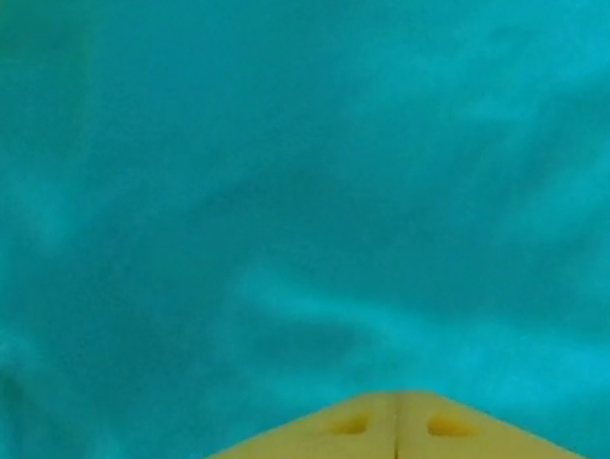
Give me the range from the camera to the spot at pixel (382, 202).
~11.8 cm.

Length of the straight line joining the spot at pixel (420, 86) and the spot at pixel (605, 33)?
~3.5 cm.

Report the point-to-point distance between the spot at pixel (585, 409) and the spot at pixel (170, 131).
~8.7 cm.

